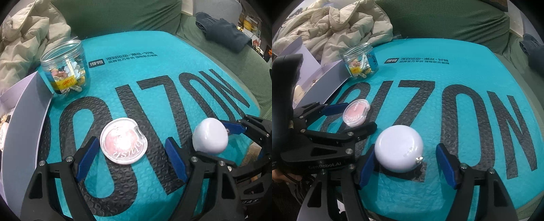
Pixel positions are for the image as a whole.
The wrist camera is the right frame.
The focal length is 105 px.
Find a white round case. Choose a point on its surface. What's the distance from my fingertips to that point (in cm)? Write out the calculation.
Where the fingertips would meet: at (408, 146), depth ≈ 12.9 cm
White round case: at (399, 150), depth ≈ 9.0 cm
Forward = object depth - fingertip depth = 9.0 - 12.9 = -3.9 cm
Right of the fingertips ≈ -0.8 cm
Down from the fingertips ≈ -0.7 cm
Distance = √(forward² + right² + down²) = √((-3.9)² + (-0.8)² + (-0.7)²) = 4.0 cm
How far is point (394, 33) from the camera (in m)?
0.444
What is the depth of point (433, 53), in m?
0.276
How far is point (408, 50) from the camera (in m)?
0.314
